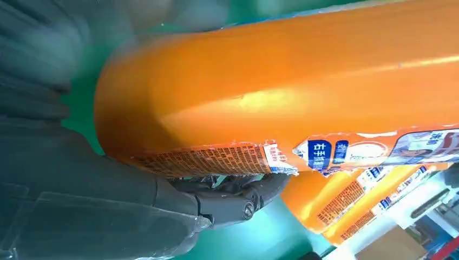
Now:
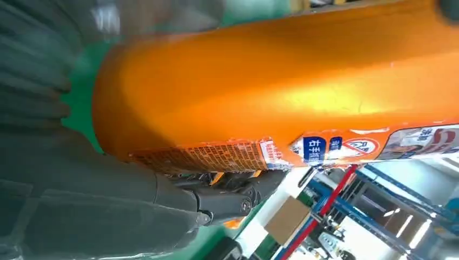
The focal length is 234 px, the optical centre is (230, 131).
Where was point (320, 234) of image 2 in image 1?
out of view
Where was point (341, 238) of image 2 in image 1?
out of view
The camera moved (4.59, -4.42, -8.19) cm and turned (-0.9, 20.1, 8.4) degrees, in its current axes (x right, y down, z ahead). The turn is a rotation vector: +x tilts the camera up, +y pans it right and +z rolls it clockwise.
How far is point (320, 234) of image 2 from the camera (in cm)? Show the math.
Same point in image 1: out of view, so can't triangulate
Depth ≈ 352.3 cm
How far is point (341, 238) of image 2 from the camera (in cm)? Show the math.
Same point in image 1: out of view, so can't triangulate
Depth ≈ 349.4 cm
